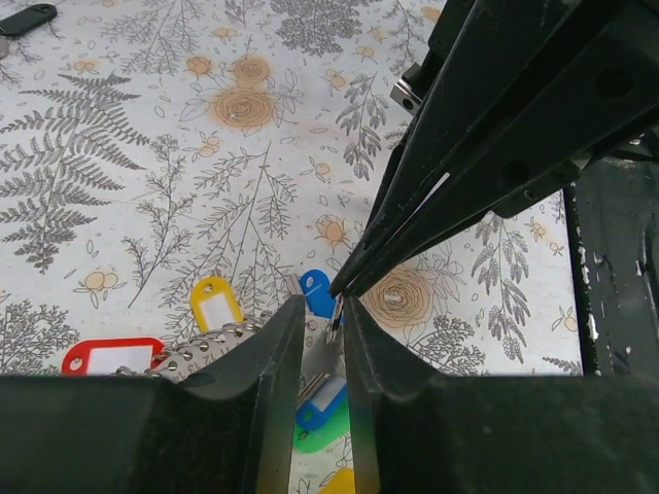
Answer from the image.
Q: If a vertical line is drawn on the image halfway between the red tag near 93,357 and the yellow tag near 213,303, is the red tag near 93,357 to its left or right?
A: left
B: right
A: A
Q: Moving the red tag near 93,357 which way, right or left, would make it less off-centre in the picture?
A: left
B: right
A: B
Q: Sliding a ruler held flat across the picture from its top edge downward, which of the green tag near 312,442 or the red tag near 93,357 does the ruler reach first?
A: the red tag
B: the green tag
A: A
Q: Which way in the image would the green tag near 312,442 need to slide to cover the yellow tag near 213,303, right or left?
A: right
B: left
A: B
